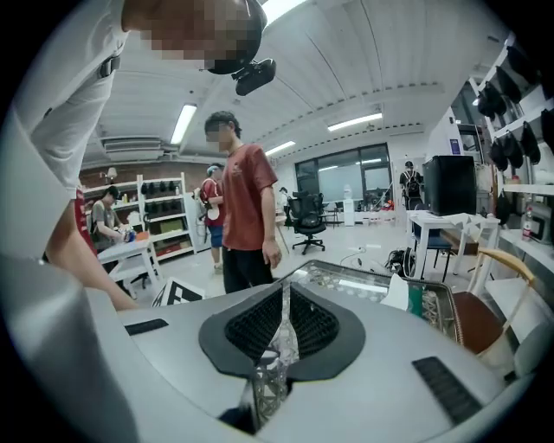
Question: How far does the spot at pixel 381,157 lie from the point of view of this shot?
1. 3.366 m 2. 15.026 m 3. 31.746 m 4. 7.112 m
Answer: 1

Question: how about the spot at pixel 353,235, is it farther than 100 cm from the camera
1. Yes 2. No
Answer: 1

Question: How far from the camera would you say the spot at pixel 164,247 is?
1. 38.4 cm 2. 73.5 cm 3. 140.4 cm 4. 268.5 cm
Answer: 4

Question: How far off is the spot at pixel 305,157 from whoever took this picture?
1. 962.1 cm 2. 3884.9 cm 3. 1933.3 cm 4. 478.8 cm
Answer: 4

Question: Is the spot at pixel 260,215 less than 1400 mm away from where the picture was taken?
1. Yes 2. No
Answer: 1

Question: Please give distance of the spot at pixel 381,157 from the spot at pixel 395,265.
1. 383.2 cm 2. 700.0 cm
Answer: 1

